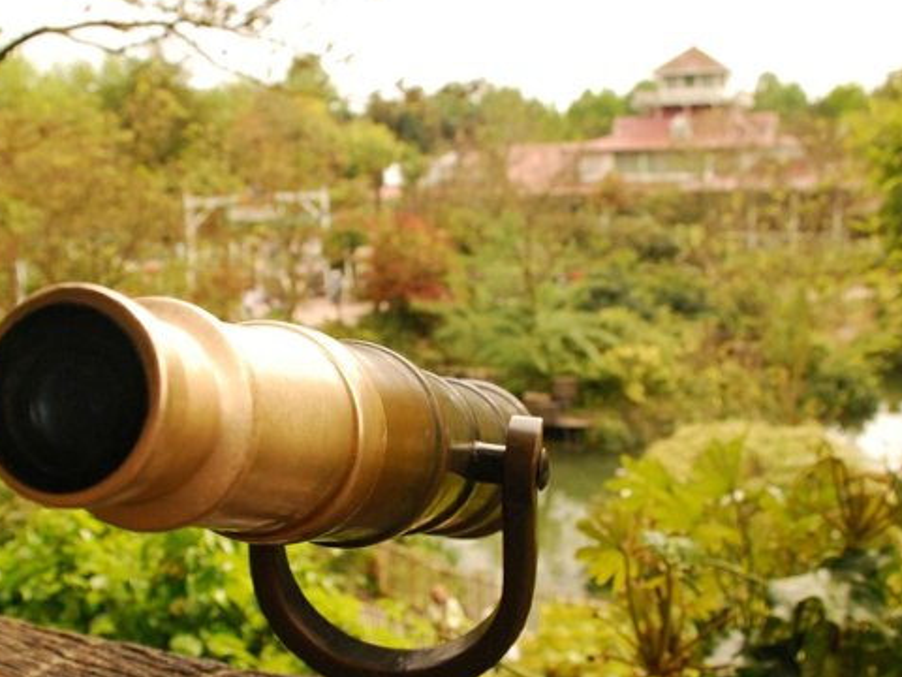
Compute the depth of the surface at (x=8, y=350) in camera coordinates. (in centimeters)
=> 48.4 cm or so.
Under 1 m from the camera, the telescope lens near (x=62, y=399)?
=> yes
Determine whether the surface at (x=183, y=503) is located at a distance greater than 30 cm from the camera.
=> yes
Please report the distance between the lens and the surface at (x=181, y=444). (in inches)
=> The depth is 18.0 in.
